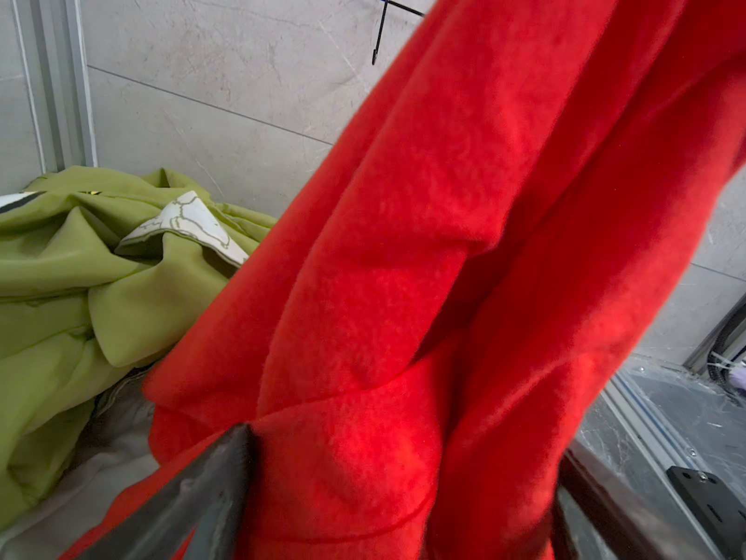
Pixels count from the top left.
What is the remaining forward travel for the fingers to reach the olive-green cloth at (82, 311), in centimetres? 6 centimetres.
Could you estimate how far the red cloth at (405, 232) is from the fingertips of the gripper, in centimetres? 7 centimetres.
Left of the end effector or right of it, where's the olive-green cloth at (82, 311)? Left.
